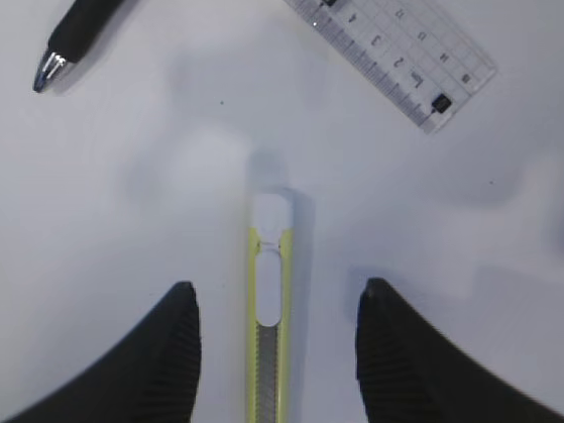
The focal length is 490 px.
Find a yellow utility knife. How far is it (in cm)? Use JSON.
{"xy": [272, 207], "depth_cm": 16.5}
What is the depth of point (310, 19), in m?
0.161
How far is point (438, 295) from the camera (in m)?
0.177
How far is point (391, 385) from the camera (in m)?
0.092
